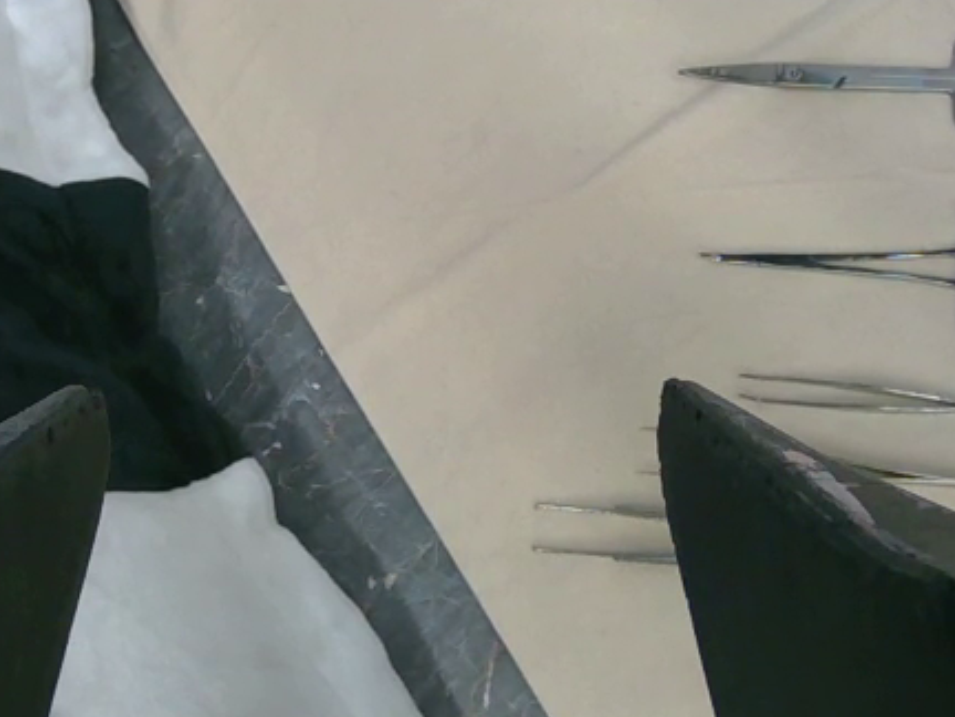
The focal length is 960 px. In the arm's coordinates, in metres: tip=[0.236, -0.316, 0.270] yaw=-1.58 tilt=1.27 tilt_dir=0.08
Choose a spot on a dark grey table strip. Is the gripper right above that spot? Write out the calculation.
Dark grey table strip: pixel (235, 324)
Spot straight below the gripper: (567, 557)
Offset right in the image ~ -0.148 m
Offset up in the image ~ 0.112 m
Image right, in the arm's axes = (cos(yaw), sin(yaw)) = (cos(-1.58), sin(-1.58)) = (-0.009, -1.000)
Image up, in the arm's axes = (-sin(yaw), cos(yaw)) = (1.000, -0.009)
Move = offset right * image right + offset up * image up = -0.148 * (-0.009, -1.000) + 0.112 * (1.000, -0.009) = (0.113, 0.147) m
Goal = tip + move = (0.236, -0.316) + (0.113, 0.147) = (0.349, -0.169) m
Length of the move = sqrt(0.113**2 + 0.147**2) = 0.185 m
Lined up (within 0.02 m)? 0.185 >= 0.02, so no
